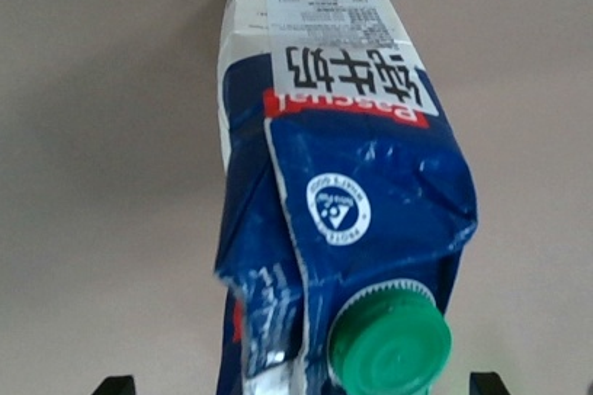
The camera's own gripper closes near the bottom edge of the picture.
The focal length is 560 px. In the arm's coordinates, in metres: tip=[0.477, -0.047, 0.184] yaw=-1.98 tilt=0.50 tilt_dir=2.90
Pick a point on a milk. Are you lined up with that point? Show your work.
Milk: pixel (337, 220)
Where the gripper would land: (303, 382)
Error right in the picture ~ 0.011 m
Error up in the picture ~ 0.057 m
Picture right, in the arm's axes = (cos(yaw), sin(yaw)) = (cos(-1.98), sin(-1.98)) = (-0.398, -0.917)
Picture up, in the arm's axes = (-sin(yaw), cos(yaw)) = (0.917, -0.398)
Move = error right * picture right + error up * picture up = 0.011 * (-0.398, -0.917) + 0.057 * (0.917, -0.398) = (0.048, -0.033) m
New position = tip + move = (0.477, -0.047) + (0.048, -0.033) = (0.525, -0.080) m
Distance to move = sqrt(0.048**2 + (-0.033)**2) = 0.058 m
Lined up (within 0.02 m)? 0.058 >= 0.02, so no
